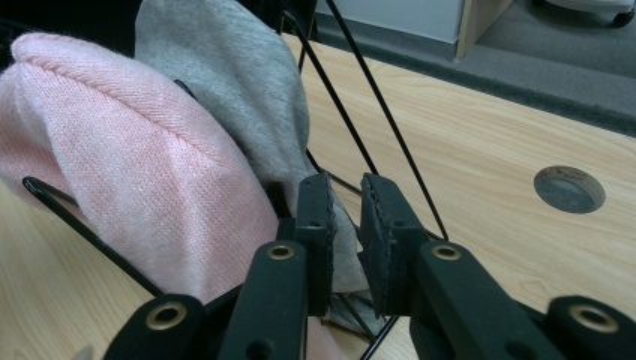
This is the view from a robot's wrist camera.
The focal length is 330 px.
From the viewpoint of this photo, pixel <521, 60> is 127.0 centimeters away.
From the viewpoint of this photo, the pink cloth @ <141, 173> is 11.0 centimeters away.
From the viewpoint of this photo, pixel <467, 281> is 6.1 centimeters away.
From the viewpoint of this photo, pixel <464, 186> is 28.6 centimeters away.
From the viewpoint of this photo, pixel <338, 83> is 41.0 centimeters away.
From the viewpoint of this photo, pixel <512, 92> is 117.3 centimeters away.
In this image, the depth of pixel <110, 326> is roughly 26.2 centimeters.
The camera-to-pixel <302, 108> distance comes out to 14.6 centimeters.
